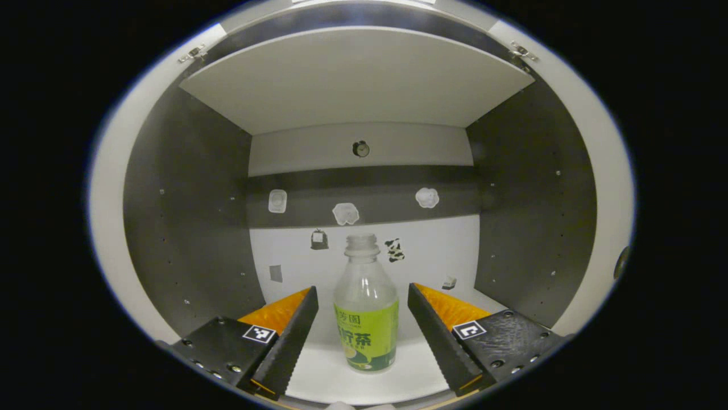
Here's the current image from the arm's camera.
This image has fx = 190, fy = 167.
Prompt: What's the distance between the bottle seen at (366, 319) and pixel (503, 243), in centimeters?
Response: Approx. 28.4 cm

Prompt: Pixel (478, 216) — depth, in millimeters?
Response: Approx. 333 mm

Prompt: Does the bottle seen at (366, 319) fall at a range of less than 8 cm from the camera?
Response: No

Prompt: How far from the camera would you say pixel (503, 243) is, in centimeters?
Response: Approx. 25.2 cm

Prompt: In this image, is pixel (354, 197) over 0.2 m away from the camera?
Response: Yes

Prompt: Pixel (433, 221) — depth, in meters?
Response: Approx. 0.328 m

